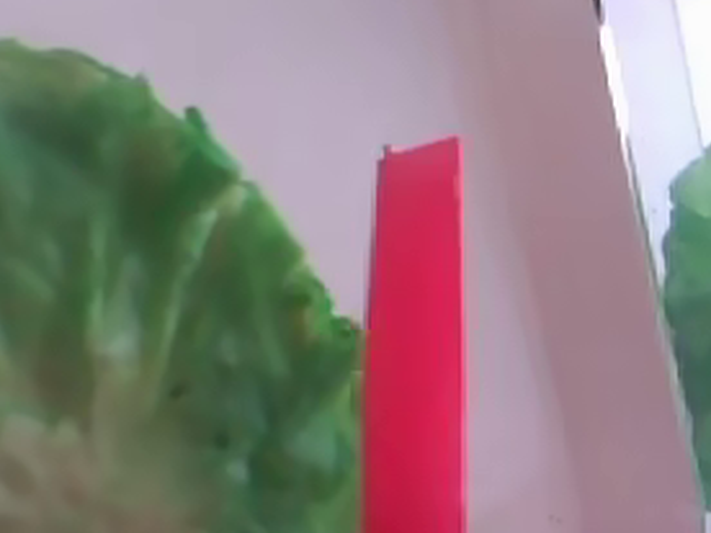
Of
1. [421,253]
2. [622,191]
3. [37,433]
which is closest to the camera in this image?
[421,253]

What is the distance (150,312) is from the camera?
0.559 ft

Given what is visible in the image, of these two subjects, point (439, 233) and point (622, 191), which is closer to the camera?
point (439, 233)

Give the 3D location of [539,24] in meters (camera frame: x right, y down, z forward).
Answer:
(0.035, -0.046, 0.244)

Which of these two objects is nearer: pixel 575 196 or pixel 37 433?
pixel 37 433

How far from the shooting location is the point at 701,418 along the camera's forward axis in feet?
0.921

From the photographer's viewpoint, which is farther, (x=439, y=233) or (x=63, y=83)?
(x=63, y=83)

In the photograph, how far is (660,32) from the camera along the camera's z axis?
25.4 cm

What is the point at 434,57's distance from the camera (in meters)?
0.242

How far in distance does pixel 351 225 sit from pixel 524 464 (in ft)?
0.209

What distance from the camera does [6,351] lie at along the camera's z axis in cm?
15.8

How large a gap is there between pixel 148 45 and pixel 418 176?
4.10 inches

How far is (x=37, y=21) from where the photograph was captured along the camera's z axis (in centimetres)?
19.0

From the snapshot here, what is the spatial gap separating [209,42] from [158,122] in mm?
45

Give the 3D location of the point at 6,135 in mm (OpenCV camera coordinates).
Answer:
(-43, -16, 158)

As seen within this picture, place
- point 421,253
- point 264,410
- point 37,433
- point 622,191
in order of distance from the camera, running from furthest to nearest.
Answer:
point 622,191
point 264,410
point 37,433
point 421,253

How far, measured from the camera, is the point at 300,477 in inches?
7.32

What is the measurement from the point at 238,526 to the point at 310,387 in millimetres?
23

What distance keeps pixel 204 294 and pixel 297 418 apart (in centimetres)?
2.5

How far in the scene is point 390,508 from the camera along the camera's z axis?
0.094 m

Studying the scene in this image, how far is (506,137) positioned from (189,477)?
10.9 centimetres

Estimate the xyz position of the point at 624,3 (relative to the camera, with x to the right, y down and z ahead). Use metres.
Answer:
(0.054, -0.053, 0.254)

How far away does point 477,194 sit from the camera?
247 mm
